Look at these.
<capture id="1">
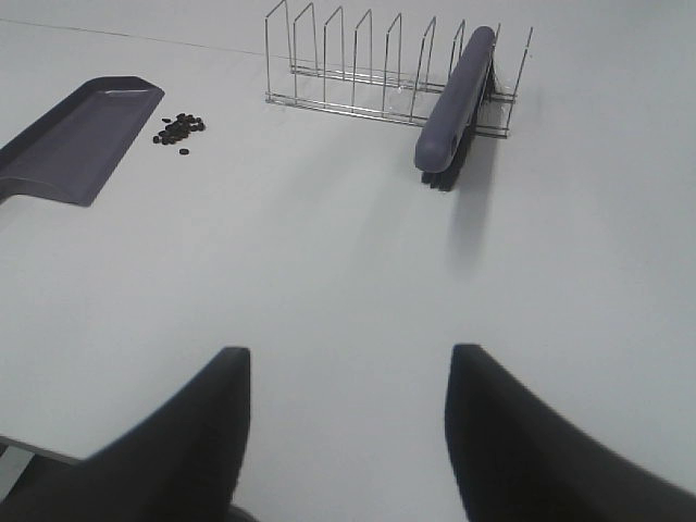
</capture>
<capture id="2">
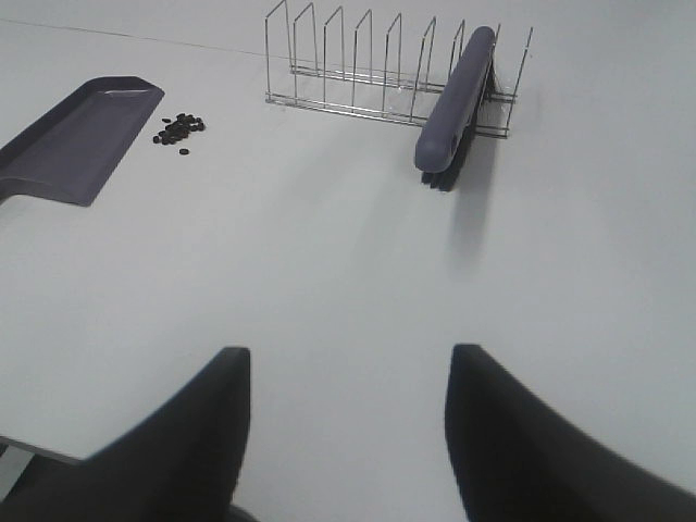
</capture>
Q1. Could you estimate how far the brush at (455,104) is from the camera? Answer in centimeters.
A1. Roughly 45.5 centimeters from the viewpoint.

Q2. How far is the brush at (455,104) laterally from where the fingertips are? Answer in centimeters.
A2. Close to 9.7 centimeters right.

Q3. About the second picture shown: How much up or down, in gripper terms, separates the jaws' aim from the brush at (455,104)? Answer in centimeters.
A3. 1.8 centimeters up in the tool frame.

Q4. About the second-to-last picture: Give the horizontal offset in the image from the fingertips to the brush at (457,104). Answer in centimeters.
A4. Best guess: 9.9 centimeters right.

